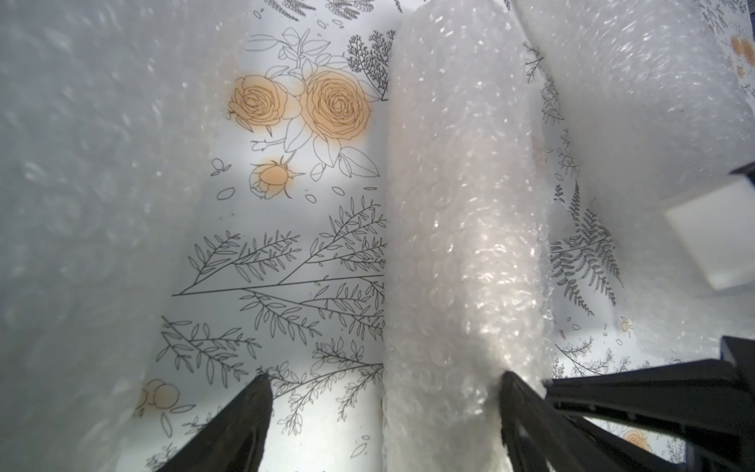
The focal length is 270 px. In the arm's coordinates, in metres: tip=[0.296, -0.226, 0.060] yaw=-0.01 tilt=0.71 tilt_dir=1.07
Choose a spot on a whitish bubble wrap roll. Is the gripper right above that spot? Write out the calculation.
Whitish bubble wrap roll: pixel (659, 113)
Going straight down, the gripper lands at: (347, 350)
Offset right in the image ≈ 0.178 m
Offset up in the image ≈ 0.127 m
Image right, in the arm's axes = (cos(yaw), sin(yaw)) = (cos(-0.01), sin(-0.01)) = (1.000, -0.010)
Image up, in the arm's axes = (-sin(yaw), cos(yaw)) = (0.010, 1.000)
Move = offset right * image right + offset up * image up = 0.178 * (1.000, -0.010) + 0.127 * (0.010, 1.000) = (0.179, 0.125) m
New position = tip + move = (0.296, -0.226) + (0.179, 0.125) = (0.475, -0.101) m
Length of the move = sqrt(0.179^2 + 0.125^2) = 0.218 m
Lined up (within 0.02 m)? 0.218 >= 0.02, so no
